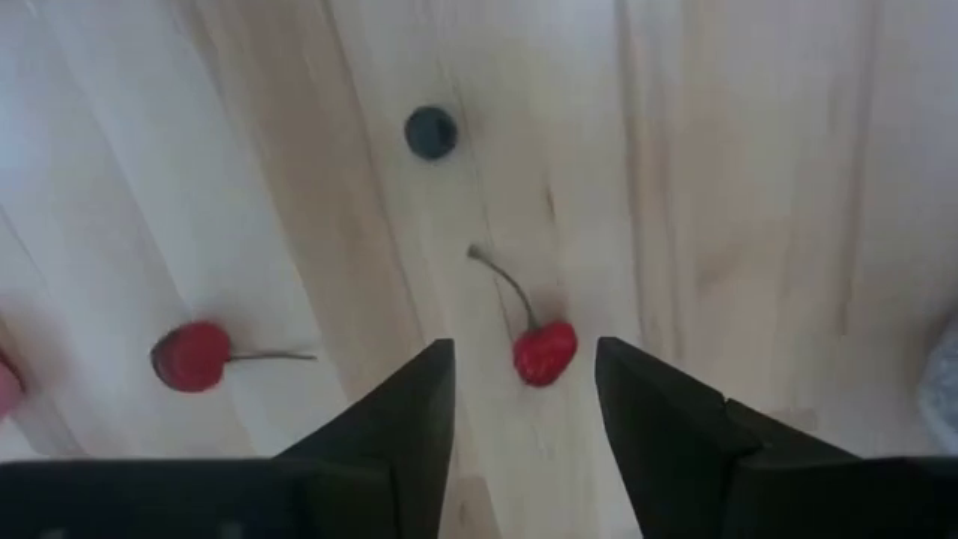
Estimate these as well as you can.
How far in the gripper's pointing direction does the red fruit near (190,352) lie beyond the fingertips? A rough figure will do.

Roughly 4 cm

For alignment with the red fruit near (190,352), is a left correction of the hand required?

Yes

